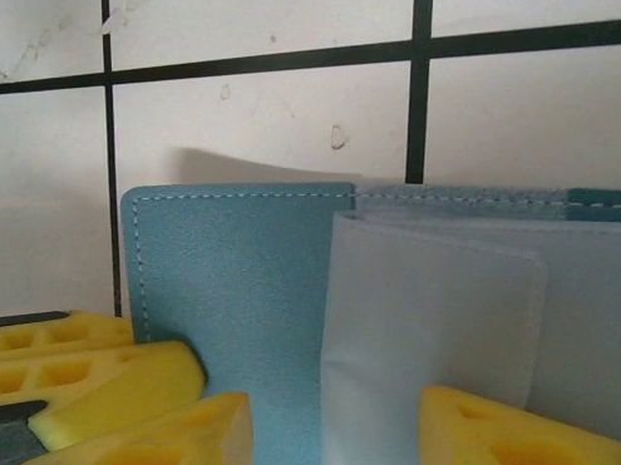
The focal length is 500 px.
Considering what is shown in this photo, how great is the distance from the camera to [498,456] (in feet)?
0.227

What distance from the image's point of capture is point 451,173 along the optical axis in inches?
3.79

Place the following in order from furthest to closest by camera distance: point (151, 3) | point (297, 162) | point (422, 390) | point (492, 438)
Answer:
1. point (151, 3)
2. point (297, 162)
3. point (422, 390)
4. point (492, 438)

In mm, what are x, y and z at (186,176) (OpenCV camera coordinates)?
(-34, -16, 137)

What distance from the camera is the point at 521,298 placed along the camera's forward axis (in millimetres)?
85

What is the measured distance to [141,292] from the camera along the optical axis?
0.410ft

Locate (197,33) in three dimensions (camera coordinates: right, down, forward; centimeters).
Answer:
(-2.9, -5.2, 12.9)

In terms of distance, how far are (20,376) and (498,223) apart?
0.353ft

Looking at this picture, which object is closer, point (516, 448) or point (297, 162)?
point (516, 448)

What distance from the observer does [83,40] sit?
0.510 feet

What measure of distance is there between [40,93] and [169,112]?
6.6 cm

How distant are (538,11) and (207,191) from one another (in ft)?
0.248

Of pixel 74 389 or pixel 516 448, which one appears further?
pixel 74 389

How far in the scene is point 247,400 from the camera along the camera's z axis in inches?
3.54

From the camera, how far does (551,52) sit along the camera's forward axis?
8.4cm

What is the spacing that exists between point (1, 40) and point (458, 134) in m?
0.174

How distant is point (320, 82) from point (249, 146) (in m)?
0.025

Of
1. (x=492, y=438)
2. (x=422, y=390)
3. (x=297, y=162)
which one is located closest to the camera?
(x=492, y=438)

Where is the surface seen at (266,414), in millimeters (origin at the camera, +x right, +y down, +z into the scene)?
(-11, 45, 122)

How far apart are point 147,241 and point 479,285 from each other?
0.078m

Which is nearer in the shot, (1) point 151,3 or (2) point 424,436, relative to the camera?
(2) point 424,436

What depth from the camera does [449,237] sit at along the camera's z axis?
90mm

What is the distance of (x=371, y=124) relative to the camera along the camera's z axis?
104 millimetres
